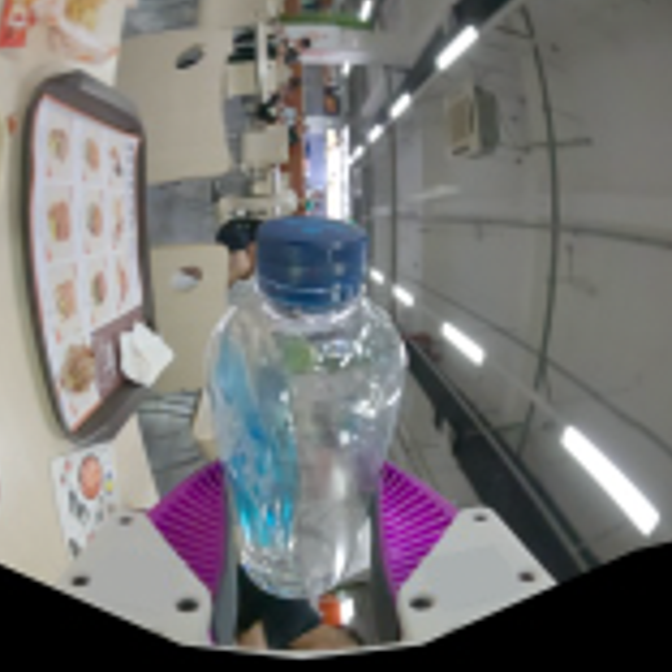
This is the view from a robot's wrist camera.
What's the camera's distance to the printed menu card near (92, 217)? 0.37 meters
What's the camera's distance to point (549, 277)? 3.33 meters
How far back from the lens is point (501, 501)? 3.46 meters
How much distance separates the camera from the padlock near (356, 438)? Not visible
